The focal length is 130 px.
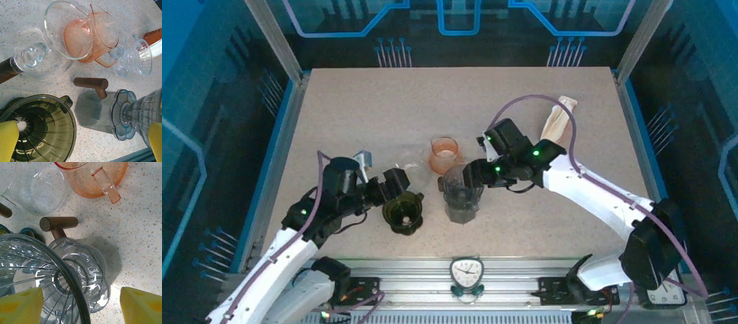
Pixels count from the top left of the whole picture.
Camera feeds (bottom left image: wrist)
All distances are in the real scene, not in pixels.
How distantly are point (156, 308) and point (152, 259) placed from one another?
0.15 metres

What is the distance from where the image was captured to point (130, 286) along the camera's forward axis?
21.9cm

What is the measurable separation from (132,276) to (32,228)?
0.758 feet

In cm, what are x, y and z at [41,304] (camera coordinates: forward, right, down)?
(9.1, -2.7, 4.3)

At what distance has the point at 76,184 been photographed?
0.24m

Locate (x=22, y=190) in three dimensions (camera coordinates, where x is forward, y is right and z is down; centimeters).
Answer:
(31.2, -13.8, -12.3)

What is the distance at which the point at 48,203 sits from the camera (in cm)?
28.2

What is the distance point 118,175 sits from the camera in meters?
0.22

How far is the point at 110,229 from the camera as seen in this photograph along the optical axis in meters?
0.23

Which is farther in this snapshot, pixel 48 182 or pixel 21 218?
pixel 21 218

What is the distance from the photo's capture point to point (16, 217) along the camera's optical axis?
0.33 meters

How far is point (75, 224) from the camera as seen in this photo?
0.759ft

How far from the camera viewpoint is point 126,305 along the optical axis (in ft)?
0.27

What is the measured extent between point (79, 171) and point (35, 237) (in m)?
0.18

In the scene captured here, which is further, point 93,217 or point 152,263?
point 93,217

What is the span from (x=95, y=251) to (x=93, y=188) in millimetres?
140

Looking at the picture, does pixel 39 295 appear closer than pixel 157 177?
Yes
